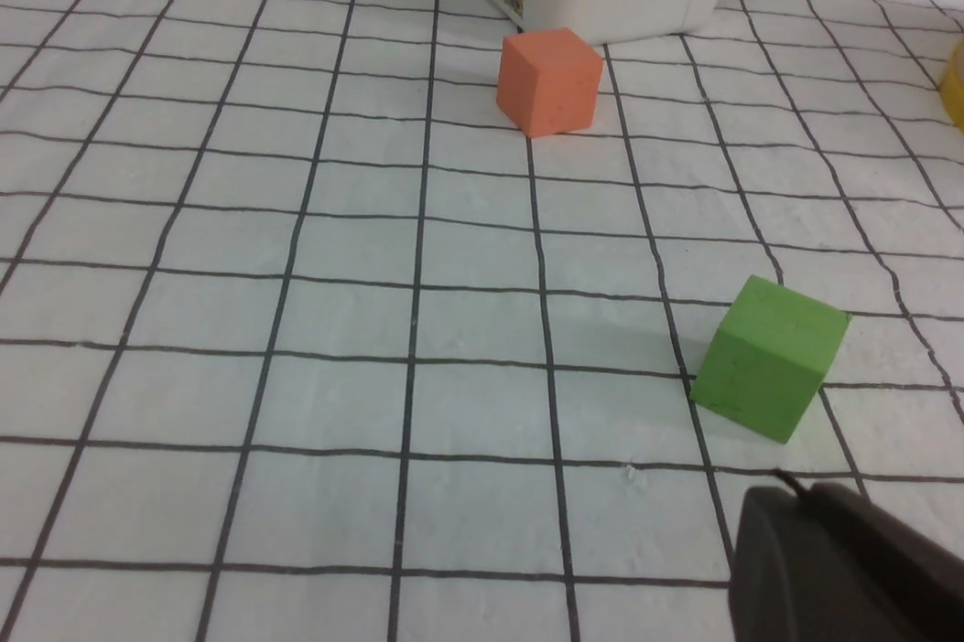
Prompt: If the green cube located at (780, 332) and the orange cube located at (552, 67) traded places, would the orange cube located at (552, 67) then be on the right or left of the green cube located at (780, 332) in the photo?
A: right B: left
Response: A

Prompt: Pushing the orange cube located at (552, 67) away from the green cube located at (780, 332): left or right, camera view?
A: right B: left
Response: B

